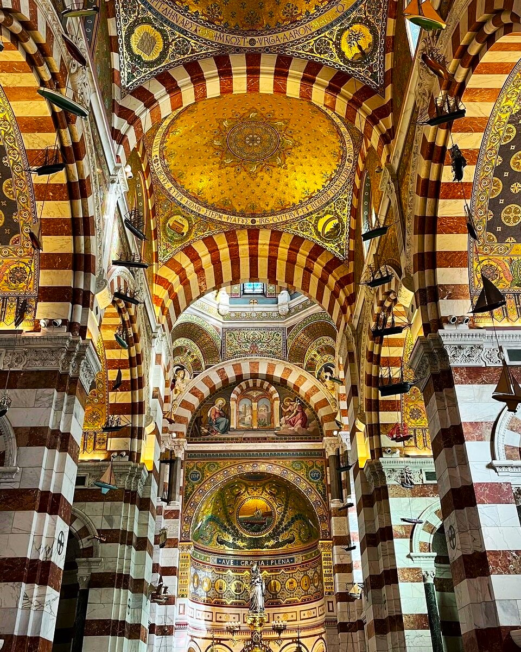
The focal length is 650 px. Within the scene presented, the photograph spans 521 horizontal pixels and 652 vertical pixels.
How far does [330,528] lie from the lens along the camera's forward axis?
1933 centimetres

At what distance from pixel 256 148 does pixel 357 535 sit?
11.2 m

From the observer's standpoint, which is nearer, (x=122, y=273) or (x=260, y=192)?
(x=122, y=273)

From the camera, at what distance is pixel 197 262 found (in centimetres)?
1476

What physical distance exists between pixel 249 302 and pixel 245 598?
9591 millimetres

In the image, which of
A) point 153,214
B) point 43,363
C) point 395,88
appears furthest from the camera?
point 153,214

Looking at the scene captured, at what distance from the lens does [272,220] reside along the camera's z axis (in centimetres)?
1468

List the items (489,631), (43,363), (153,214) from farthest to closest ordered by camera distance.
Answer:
(153,214)
(43,363)
(489,631)

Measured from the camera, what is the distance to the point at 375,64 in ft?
35.0

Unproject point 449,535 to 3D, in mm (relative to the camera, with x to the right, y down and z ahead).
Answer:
(2238, 2475, 7641)

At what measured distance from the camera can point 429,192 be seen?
341 inches

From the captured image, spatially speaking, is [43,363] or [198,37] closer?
[43,363]

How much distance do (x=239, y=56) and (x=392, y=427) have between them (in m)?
7.36

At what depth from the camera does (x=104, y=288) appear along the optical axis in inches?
351

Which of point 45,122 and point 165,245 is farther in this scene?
point 165,245

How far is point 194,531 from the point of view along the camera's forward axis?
2025cm

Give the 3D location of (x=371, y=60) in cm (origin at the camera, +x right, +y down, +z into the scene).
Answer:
(183, -438, 1067)

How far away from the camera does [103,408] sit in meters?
12.5

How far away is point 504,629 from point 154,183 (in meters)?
10.4

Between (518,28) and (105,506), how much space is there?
31.7 feet

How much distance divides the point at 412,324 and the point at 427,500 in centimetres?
441

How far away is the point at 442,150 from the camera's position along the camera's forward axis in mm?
8375

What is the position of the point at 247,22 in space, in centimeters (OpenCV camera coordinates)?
(-22, -518, 1104)
